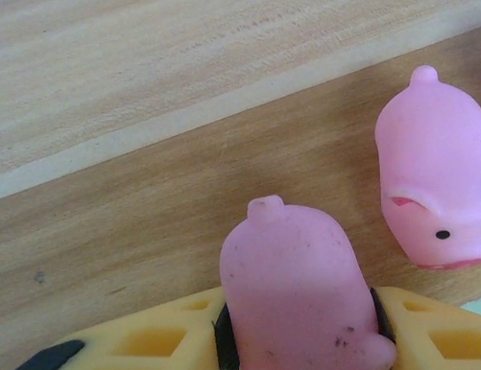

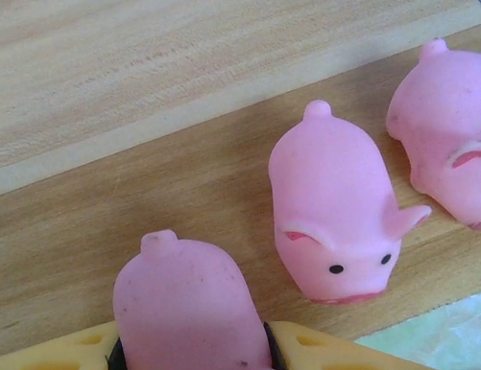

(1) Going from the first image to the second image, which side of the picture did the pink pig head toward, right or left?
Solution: Left
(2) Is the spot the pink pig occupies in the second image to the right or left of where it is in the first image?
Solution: Left
